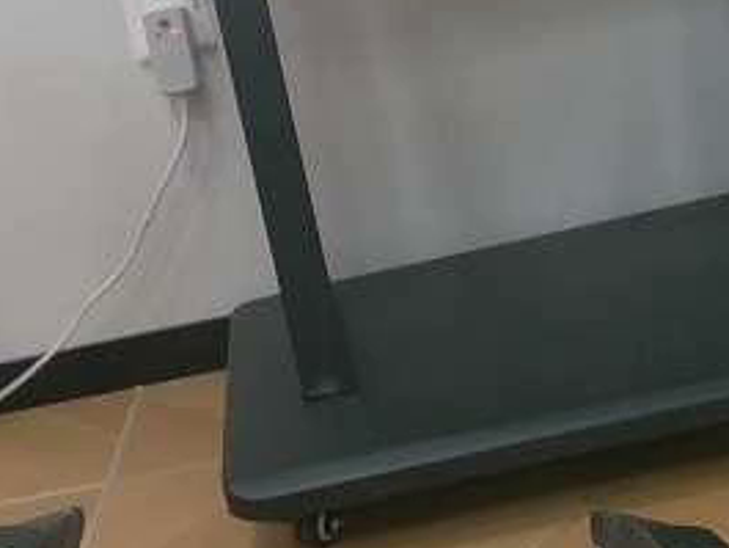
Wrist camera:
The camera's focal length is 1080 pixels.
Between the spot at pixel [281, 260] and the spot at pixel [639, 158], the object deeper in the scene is the spot at pixel [639, 158].
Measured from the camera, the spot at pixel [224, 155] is 113.0cm away.
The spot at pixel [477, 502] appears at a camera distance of 83.5cm.
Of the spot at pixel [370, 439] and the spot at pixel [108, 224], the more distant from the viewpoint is the spot at pixel [108, 224].
